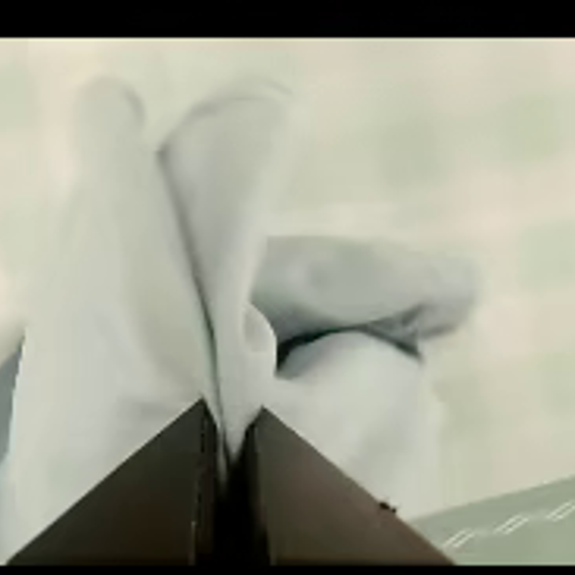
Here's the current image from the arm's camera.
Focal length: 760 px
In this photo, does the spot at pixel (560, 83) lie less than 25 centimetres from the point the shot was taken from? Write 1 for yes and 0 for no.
0

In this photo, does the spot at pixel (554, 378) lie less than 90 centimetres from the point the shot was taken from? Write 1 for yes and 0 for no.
1

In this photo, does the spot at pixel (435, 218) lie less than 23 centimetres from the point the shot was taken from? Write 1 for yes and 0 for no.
0

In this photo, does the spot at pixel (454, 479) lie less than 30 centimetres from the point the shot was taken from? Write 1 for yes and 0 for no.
0

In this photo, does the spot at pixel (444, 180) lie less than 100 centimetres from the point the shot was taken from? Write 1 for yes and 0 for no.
1

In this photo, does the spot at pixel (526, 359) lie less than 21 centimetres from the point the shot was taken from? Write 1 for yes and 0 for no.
0

